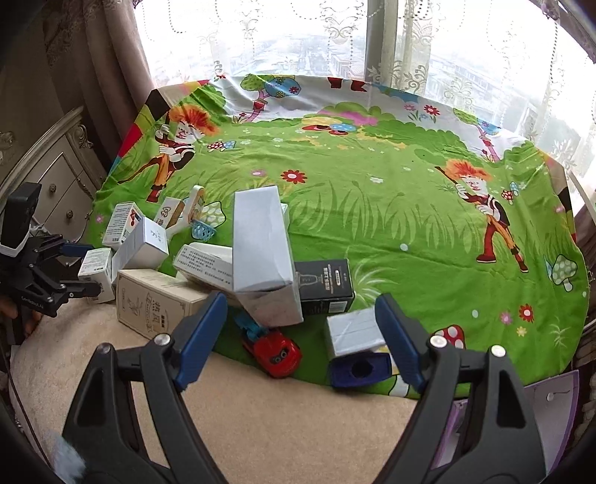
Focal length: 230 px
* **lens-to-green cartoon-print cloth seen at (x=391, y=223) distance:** 278 millimeters
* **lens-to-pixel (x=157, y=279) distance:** 175 millimeters
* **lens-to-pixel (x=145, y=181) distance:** 324 millimeters
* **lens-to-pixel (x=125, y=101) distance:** 422 millimeters
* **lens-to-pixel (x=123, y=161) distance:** 314 millimeters
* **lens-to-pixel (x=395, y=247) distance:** 255 millimeters
